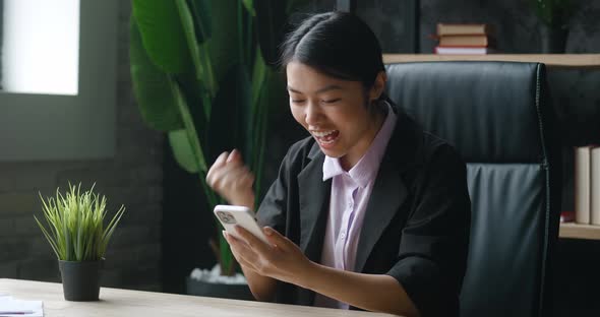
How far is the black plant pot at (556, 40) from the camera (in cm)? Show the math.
Opposite edges: (554, 26), (554, 53)
Real size ≈ 8.6 cm
Size in pixels = 53 − 26 = 27 px
Focal length ≈ 830 px
Distance from the camera = focal length × real size / size in pixels = 830 × 8.6 / 27 = 264.4 cm
